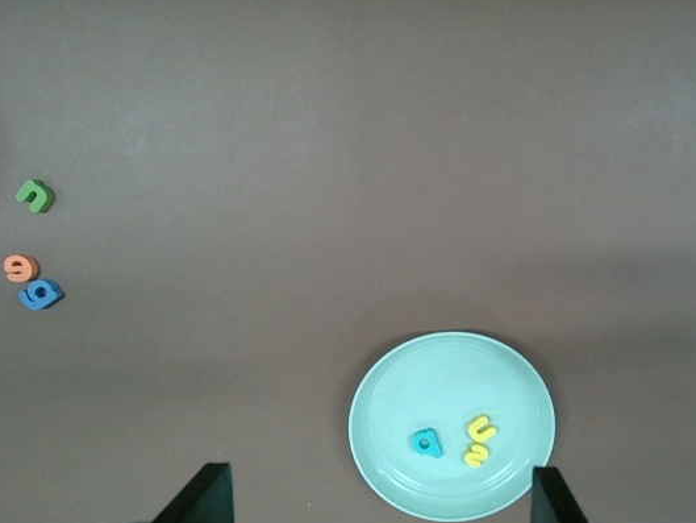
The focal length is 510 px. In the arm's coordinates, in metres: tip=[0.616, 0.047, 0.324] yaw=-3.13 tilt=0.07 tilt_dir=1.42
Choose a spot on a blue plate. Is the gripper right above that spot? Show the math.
Blue plate: at (441, 381)
Where the gripper would land: (408, 293)
Error right in the image ≈ 0.030 m
Error up in the image ≈ -0.088 m
Image right, in the arm's axes = (cos(yaw), sin(yaw)) = (cos(-3.13), sin(-3.13)) = (-1.000, -0.012)
Image up, in the arm's axes = (-sin(yaw), cos(yaw)) = (0.012, -1.000)
Move = error right × image right + error up × image up = 0.030 × (-1.000, -0.012) + (-0.088) × (0.012, -1.000) = (-0.031, 0.088) m
Target = tip + move = (0.616, 0.047) + (-0.031, 0.088) = (0.585, 0.135) m
Length of the move = √((-0.031)² + 0.088²) = 0.093 m
Lined up (within 0.02 m)? 0.093 ≥ 0.02, so no
